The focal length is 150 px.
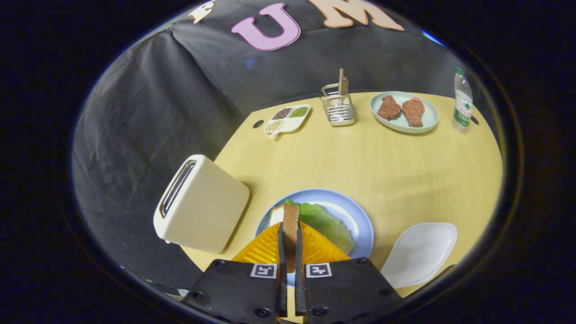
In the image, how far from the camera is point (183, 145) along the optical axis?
0.581 metres

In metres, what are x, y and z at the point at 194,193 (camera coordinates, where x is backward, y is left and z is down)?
(-0.215, 0.172, 0.052)

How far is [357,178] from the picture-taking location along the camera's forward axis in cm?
26.3

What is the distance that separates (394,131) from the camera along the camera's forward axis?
28.9 centimetres

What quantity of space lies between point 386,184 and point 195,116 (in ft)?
2.727

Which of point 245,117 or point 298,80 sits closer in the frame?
point 298,80

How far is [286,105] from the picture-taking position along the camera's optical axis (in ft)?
1.991

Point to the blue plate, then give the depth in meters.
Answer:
(360, 220), 0.203 meters

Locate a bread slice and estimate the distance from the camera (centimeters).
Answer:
(290,220), 13.1 centimeters

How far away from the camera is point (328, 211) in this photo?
0.235 metres

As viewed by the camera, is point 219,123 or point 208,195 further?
point 219,123

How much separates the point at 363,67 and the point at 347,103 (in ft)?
0.955

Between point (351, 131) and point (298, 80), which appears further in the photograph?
point (298, 80)

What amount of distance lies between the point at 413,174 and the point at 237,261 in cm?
30.6

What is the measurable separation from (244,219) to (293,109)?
46.0cm

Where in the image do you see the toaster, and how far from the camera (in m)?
(202, 202), 0.230 m

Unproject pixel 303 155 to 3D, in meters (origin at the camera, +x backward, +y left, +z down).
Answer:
(-0.362, -0.029, -0.036)

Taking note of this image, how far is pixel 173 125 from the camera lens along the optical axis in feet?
1.690

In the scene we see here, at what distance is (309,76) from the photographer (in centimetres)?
50.6

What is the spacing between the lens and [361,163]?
0.280m
